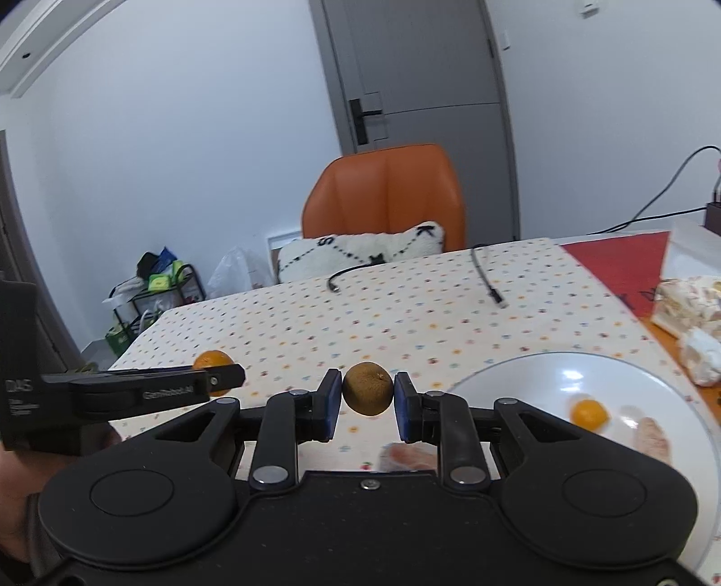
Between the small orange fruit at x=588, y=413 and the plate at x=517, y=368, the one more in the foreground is the small orange fruit.
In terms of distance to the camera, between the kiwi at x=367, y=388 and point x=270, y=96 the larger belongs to point x=270, y=96.
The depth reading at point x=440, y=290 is 0.424 m.
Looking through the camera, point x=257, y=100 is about 1.408 m away.
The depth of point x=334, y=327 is 0.399 m.
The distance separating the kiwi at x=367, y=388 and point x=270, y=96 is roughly 1.719 m.
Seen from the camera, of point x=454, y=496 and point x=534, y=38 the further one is point x=534, y=38.
